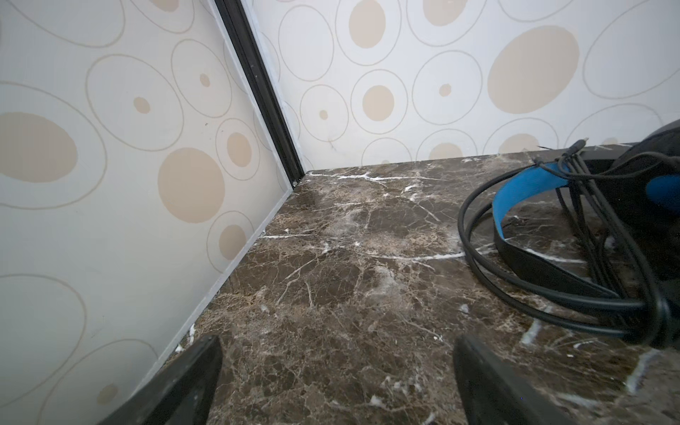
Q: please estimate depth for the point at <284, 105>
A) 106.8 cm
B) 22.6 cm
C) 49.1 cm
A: C
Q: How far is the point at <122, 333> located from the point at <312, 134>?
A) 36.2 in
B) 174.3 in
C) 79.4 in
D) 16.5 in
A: D
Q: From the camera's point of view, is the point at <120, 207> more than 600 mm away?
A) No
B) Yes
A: A
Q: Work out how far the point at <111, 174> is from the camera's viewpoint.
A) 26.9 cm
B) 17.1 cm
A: A
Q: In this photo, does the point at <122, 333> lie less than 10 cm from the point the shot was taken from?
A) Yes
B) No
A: B
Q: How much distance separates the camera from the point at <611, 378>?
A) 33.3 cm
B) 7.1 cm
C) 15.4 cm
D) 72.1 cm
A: C
